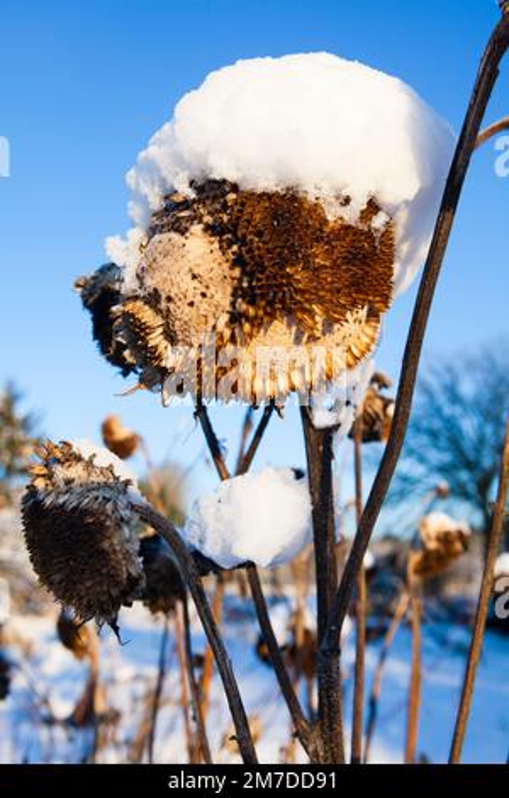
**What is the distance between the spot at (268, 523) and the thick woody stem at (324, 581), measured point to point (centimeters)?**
4.7 cm

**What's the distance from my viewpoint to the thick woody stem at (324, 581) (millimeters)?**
498 mm

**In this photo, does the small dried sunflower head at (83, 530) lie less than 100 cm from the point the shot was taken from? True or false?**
True

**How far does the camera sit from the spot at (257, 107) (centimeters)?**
46.7 cm

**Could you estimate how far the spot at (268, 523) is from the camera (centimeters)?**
53.7 cm

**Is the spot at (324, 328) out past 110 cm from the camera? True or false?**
False

